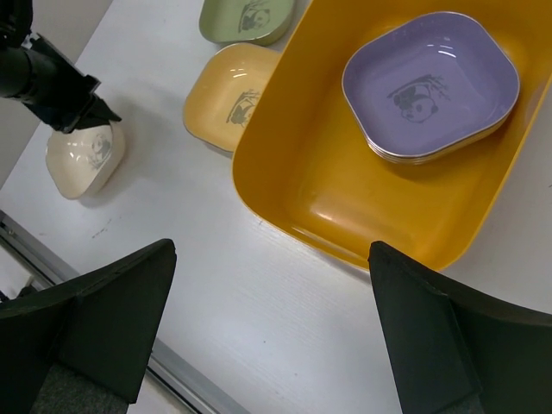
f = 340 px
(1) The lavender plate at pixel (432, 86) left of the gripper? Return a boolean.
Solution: False
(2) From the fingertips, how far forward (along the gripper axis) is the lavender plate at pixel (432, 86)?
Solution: 236 mm.
